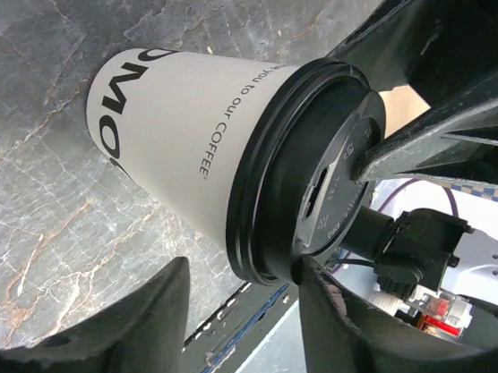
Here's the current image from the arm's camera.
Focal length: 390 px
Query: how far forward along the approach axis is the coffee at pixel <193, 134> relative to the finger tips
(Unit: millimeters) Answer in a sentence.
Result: The forward distance from the fingertips along the gripper's pointing direction to the coffee at pixel <193, 134> is 29 mm.
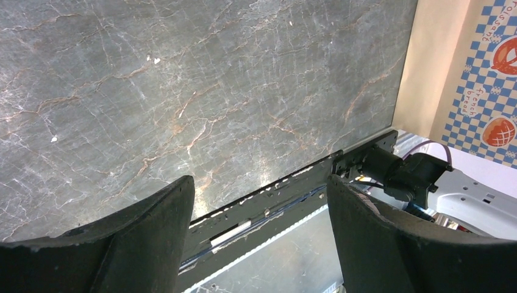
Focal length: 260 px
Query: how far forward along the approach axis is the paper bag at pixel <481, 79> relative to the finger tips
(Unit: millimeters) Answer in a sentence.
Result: The forward distance from the fingertips along the gripper's pointing direction to the paper bag at pixel <481, 79> is 255 mm.
